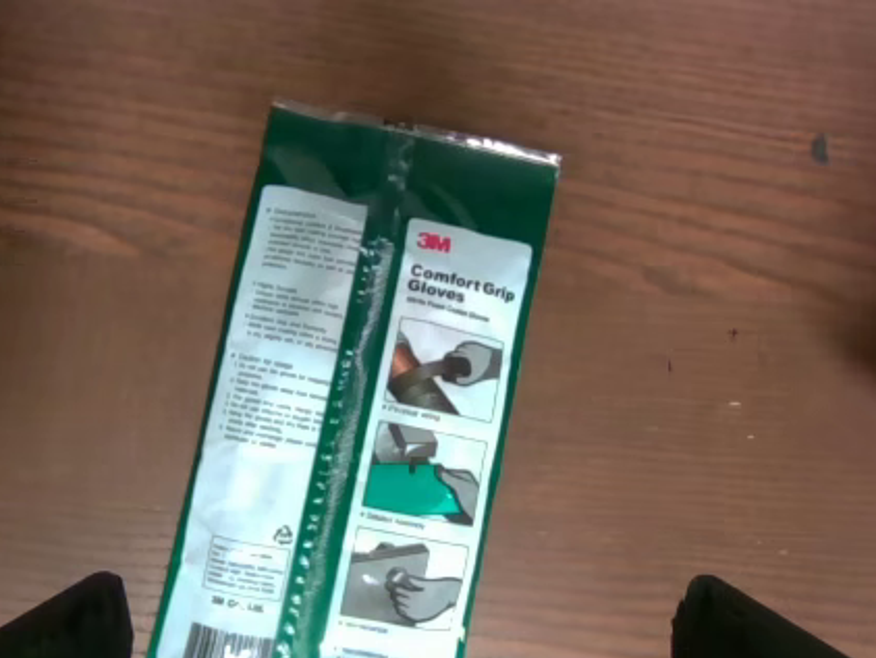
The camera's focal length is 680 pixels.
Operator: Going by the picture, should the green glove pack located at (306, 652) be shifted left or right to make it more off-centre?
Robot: left
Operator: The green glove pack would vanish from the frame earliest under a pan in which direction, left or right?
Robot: right
